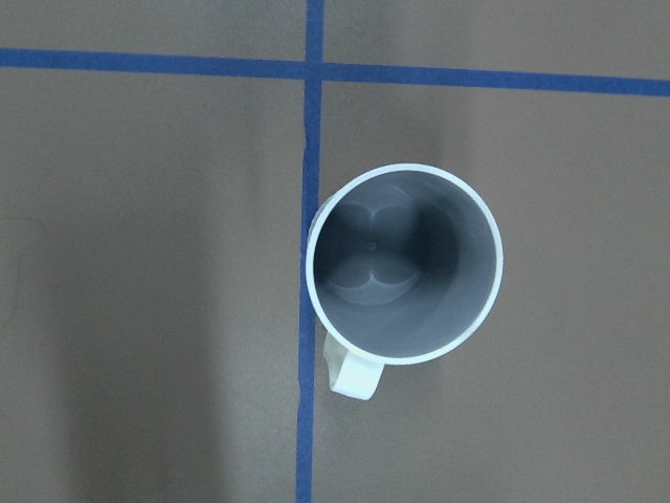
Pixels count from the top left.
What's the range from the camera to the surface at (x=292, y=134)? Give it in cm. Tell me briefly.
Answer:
28.3 cm, roughly.
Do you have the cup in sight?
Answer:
yes
